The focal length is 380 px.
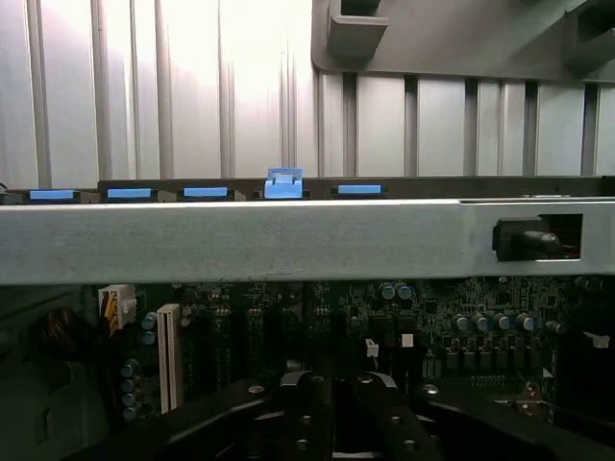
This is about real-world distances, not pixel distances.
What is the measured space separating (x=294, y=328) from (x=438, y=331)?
0.294ft

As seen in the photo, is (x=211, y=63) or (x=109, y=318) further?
(x=211, y=63)

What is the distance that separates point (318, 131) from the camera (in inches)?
9.60

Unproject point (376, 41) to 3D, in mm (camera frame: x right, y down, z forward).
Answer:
(40, -110, 214)

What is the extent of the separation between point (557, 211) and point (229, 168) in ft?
0.646

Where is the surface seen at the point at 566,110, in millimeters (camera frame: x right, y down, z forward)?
(171, -82, 245)

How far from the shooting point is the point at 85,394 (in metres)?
0.208

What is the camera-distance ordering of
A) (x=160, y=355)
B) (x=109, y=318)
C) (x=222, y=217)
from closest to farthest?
(x=222, y=217), (x=109, y=318), (x=160, y=355)

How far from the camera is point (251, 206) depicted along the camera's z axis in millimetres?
78

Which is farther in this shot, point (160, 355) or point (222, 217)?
point (160, 355)

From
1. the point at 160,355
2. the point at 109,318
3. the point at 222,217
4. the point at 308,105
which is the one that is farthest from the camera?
the point at 308,105

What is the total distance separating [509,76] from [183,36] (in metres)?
0.210

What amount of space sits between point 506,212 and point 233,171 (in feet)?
0.623

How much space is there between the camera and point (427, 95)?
0.243 m

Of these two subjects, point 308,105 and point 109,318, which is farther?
point 308,105

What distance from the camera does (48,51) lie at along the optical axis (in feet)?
0.774

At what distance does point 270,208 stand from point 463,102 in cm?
21.4

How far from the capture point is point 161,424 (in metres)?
0.086

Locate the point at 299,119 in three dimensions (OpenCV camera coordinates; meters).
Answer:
(-0.005, -0.074, 0.243)

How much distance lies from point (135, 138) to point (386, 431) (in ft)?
0.751

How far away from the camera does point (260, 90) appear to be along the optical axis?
24.1 cm

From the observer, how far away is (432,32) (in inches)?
9.32

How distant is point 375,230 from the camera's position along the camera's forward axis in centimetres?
7.9
